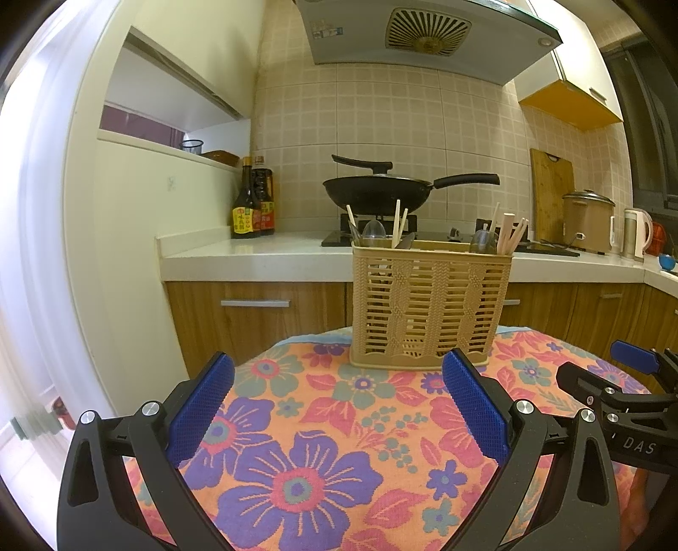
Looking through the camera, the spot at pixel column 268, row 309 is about 0.488 metres away.
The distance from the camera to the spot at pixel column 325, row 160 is 0.955 metres.
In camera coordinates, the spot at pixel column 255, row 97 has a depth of 0.884 metres.
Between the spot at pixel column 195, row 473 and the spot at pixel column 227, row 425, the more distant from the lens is the spot at pixel column 227, row 425.
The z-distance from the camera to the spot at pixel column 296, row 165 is 0.962 metres.
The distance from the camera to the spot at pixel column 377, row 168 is 0.702 metres.
